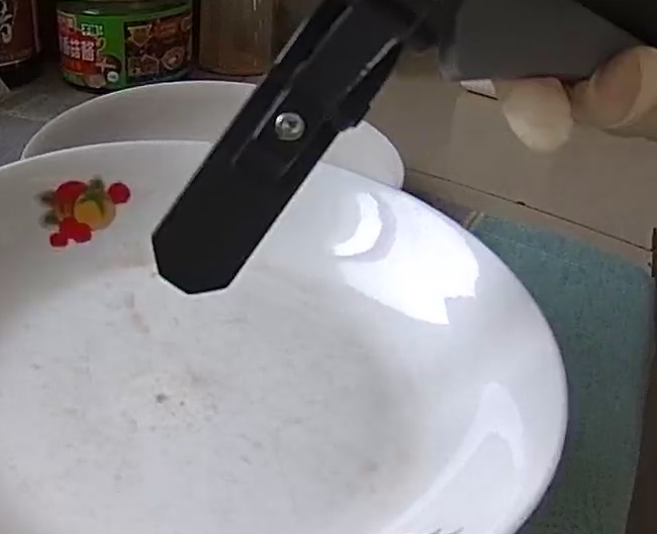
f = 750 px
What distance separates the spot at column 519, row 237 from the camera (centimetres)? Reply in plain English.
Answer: From where the picture was taken, the spot at column 519, row 237 is about 37.3 centimetres away.
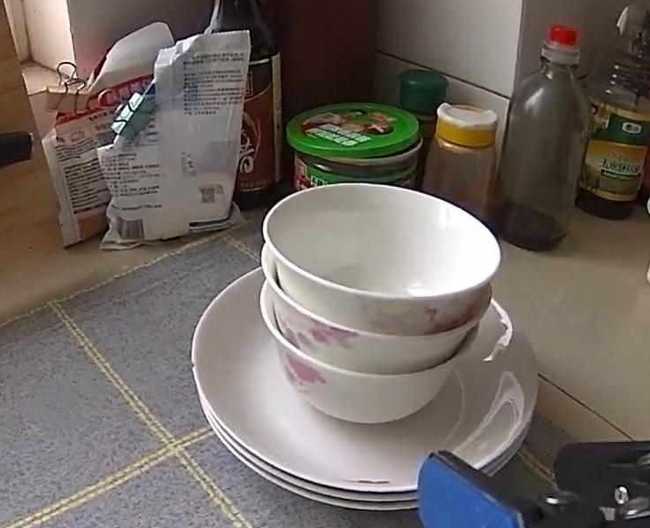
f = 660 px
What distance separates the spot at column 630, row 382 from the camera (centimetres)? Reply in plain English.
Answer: From where the picture was taken, the spot at column 630, row 382 is about 38.8 centimetres away.
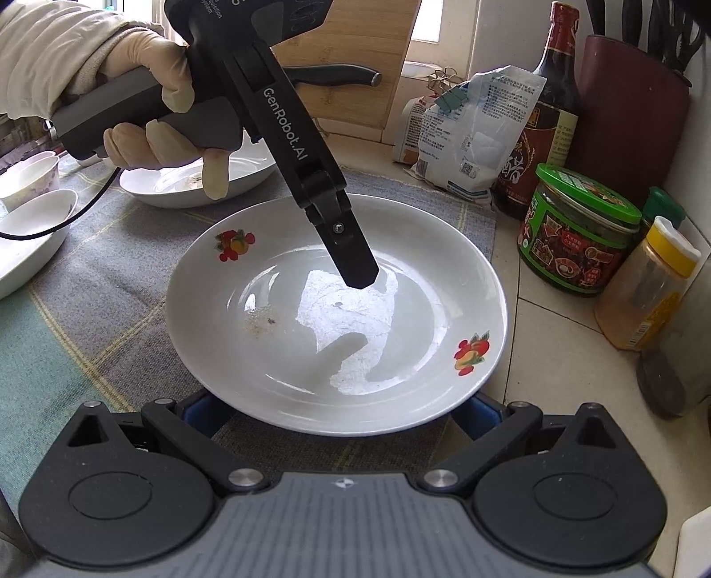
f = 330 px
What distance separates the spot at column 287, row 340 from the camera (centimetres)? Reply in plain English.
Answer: From where the picture was taken, the spot at column 287, row 340 is about 16.0 centimetres away.
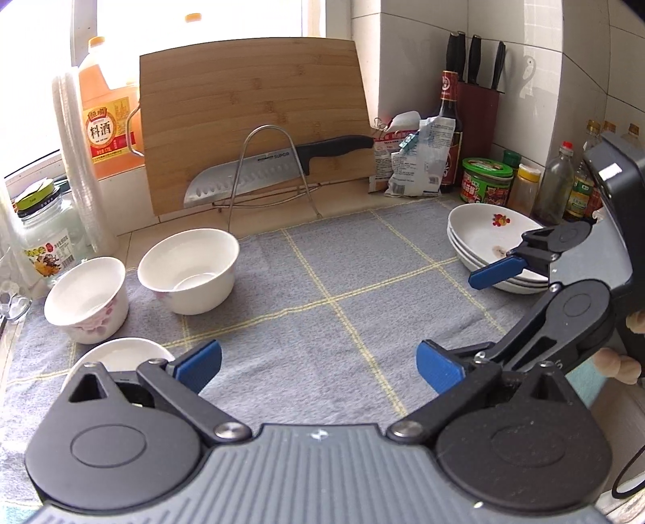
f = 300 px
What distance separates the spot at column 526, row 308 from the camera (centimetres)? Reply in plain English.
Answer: From where the picture was taken, the spot at column 526, row 308 is about 29.0 centimetres away.
